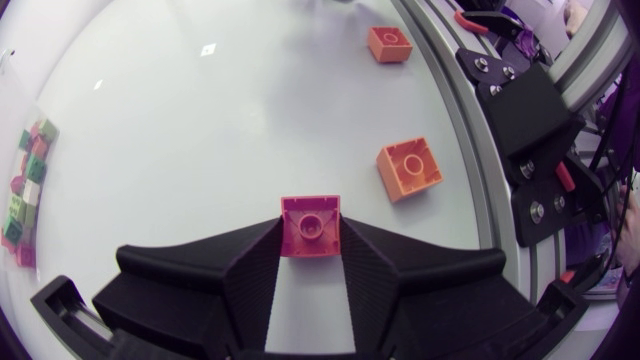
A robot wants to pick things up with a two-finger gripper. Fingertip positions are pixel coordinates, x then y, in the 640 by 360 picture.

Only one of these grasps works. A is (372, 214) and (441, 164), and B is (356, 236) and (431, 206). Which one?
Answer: A

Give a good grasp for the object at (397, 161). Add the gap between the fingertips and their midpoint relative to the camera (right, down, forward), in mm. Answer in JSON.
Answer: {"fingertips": [[360, 186], [440, 163]], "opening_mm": 64, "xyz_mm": [62, 7, 141]}

